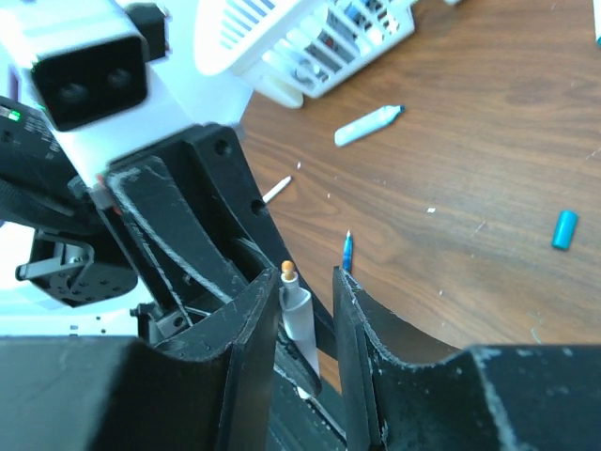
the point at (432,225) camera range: 38.9 cm
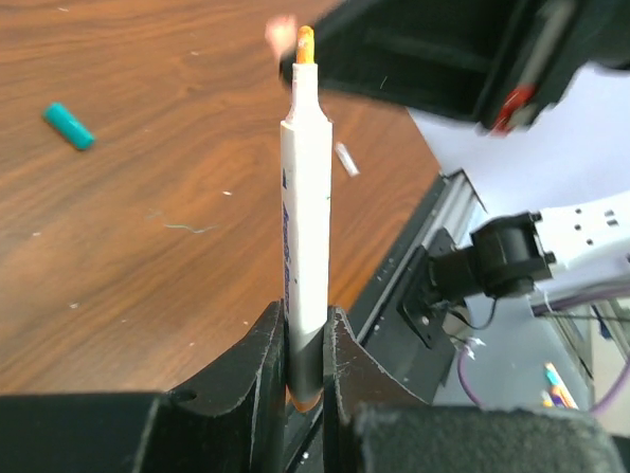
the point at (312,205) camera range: 10.2 cm
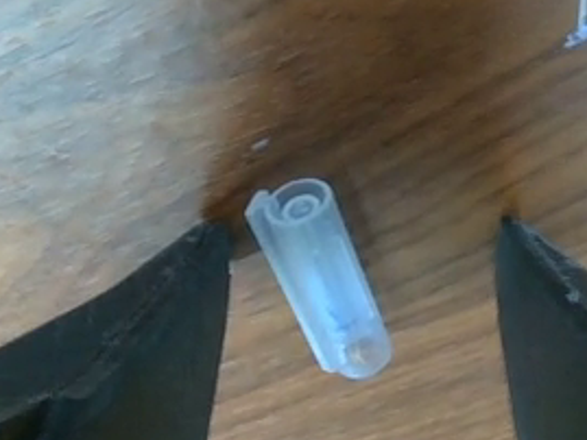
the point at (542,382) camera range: 10.5 cm
